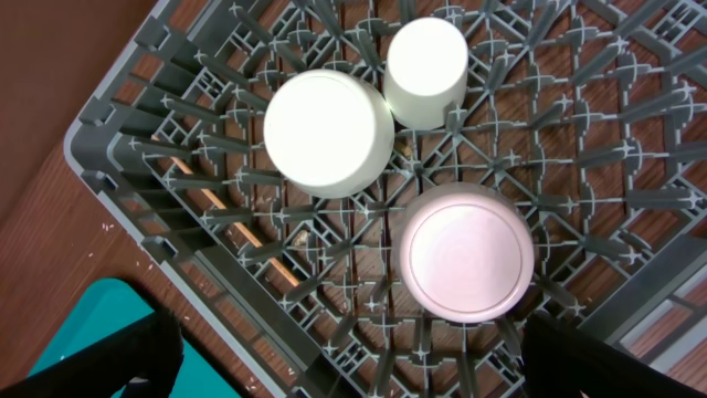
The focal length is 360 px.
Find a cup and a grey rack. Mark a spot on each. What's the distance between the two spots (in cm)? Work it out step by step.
Cup: at (329, 127), depth ≈ 29.5 cm
Grey rack: at (359, 347), depth ≈ 37.1 cm
Offset across the image ≈ 21.5 cm
Depth offset = 37.1 − 29.5 = 7.6 cm
Total distance = √(offset across the image² + depth offset²) = √(21.5² + 7.6²) = 22.8 cm
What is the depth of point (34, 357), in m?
0.48
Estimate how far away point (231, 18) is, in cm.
38.1
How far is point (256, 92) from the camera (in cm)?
40.3
